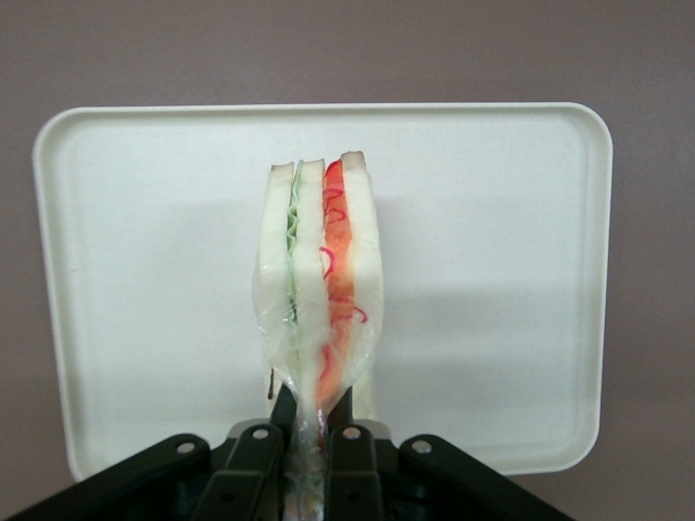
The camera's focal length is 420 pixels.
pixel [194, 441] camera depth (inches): 4
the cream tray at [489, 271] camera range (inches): 12
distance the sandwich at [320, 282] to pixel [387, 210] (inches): 6
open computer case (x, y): Not visible.
